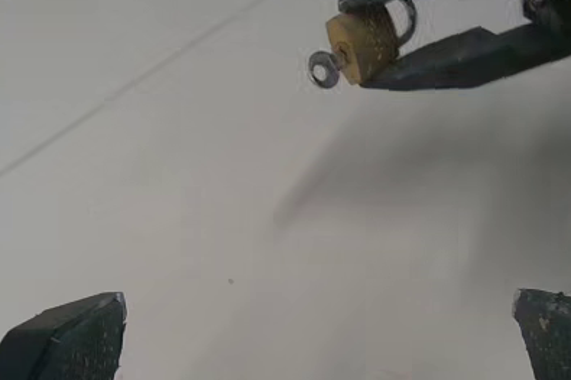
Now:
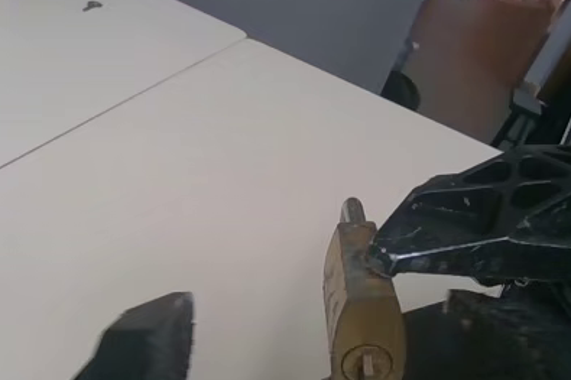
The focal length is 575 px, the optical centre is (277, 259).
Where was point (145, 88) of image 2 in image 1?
out of view
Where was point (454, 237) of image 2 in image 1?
moved
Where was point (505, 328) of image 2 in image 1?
on the gripper
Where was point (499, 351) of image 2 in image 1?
on the gripper
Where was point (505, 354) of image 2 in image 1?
on the gripper
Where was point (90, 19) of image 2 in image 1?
out of view
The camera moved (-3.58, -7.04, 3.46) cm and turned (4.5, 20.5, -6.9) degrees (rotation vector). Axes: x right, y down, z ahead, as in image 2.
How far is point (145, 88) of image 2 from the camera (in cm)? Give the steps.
Match in image 1: out of view, so can't triangulate
Estimated depth ≈ 43.4 cm
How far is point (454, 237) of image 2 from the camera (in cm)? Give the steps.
Match in image 1: it moved, so can't triangulate
Estimated depth ≈ 10.1 cm
